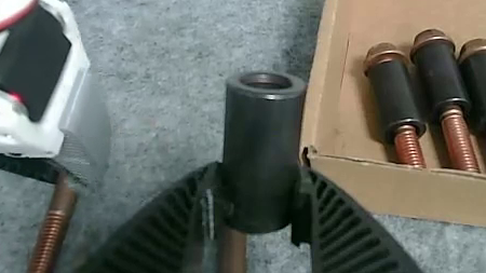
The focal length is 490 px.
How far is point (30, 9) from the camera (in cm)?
14.2
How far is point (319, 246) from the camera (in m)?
0.098
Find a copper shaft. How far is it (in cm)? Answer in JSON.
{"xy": [53, 230], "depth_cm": 19.0}
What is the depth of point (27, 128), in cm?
14.2
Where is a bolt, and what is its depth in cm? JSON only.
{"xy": [433, 53], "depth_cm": 21.7}
